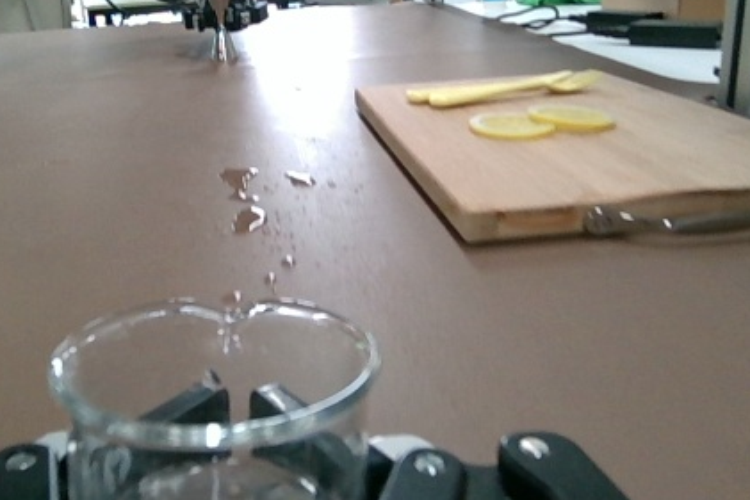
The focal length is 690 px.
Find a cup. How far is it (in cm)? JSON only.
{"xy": [220, 442], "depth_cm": 10.1}
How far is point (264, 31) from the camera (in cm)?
131.6
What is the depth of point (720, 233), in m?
0.337
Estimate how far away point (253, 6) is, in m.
1.120
